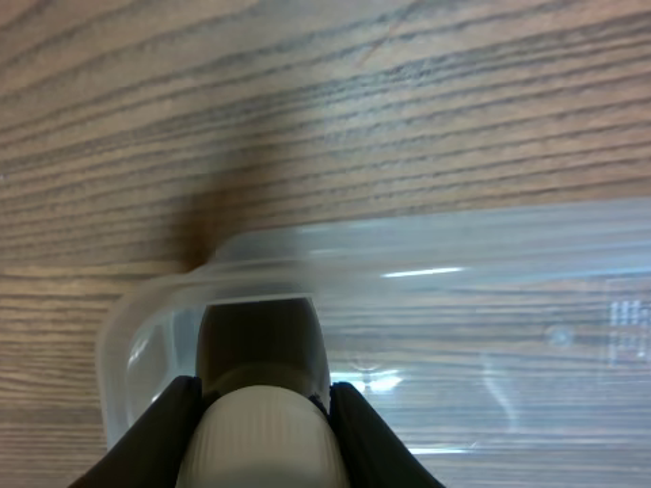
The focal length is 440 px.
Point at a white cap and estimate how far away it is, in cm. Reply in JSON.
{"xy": [269, 454], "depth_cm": 6.8}
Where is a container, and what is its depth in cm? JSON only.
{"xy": [505, 313], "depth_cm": 19.1}
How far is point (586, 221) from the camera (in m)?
0.180
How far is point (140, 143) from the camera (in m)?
0.185
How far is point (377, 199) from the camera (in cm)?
18.4
